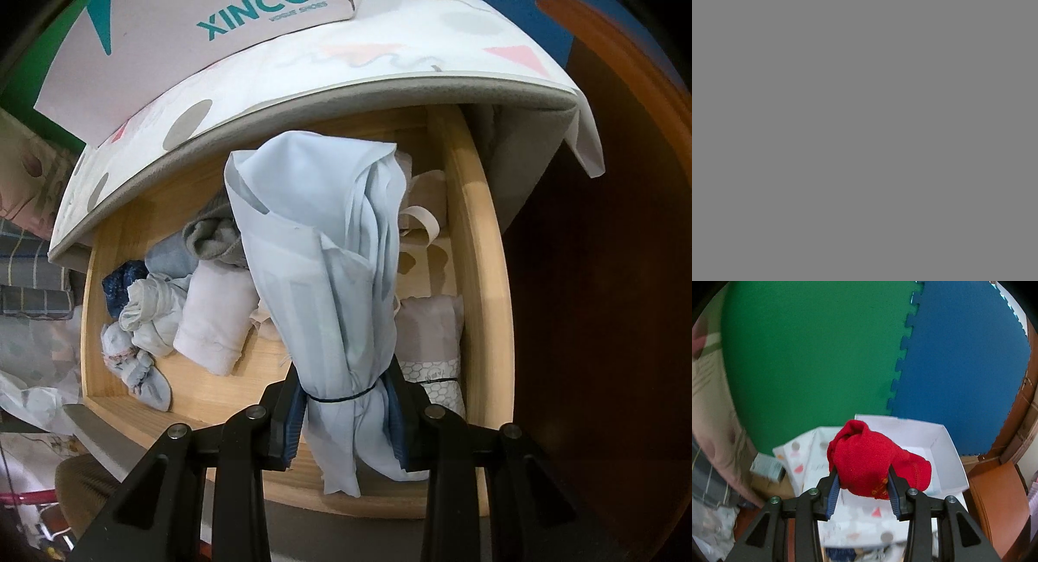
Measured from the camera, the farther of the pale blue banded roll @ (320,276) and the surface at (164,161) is the surface at (164,161).
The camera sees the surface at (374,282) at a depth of 82 mm.
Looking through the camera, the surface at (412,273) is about 183 mm away.
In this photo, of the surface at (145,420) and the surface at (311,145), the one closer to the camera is the surface at (311,145).
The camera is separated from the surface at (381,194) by 80 mm.
